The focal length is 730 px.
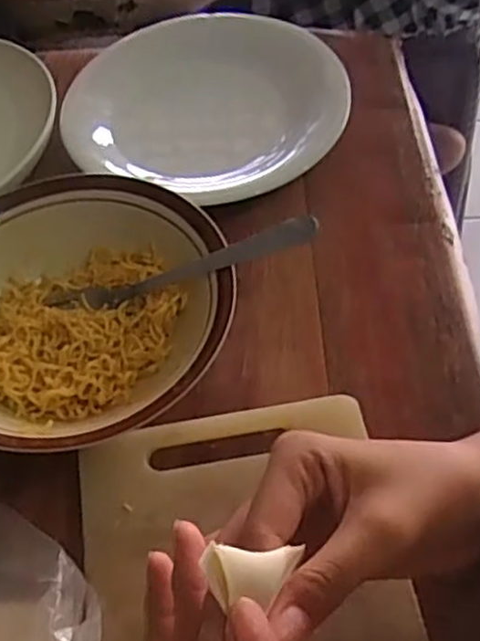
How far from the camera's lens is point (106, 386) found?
1.247ft

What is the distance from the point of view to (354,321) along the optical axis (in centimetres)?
42.7

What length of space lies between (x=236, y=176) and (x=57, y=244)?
0.406ft

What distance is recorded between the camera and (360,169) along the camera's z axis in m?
0.491

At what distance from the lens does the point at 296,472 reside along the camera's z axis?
26.1 cm

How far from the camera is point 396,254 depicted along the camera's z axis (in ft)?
1.491

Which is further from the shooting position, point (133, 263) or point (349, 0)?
point (349, 0)

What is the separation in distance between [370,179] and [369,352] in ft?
0.435

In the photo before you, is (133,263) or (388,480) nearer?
(388,480)

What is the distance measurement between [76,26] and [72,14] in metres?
0.012

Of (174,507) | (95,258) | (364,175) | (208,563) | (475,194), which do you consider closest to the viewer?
(208,563)

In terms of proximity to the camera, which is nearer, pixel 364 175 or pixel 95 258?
pixel 95 258

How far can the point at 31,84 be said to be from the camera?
0.534 meters

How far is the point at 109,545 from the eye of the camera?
0.343m

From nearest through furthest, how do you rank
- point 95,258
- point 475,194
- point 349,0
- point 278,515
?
point 278,515
point 95,258
point 349,0
point 475,194

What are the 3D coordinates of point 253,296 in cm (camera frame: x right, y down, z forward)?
(0.7, -1.4, 43.4)

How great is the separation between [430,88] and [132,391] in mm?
942

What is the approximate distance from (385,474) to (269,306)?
0.185m

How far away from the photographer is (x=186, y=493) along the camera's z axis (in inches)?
14.03

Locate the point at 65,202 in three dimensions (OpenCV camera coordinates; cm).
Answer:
(-10.4, -7.0, 42.7)

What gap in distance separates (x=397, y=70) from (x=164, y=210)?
9.37 inches

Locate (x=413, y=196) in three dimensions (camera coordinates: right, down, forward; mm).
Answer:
(111, -79, 481)

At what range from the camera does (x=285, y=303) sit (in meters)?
0.433
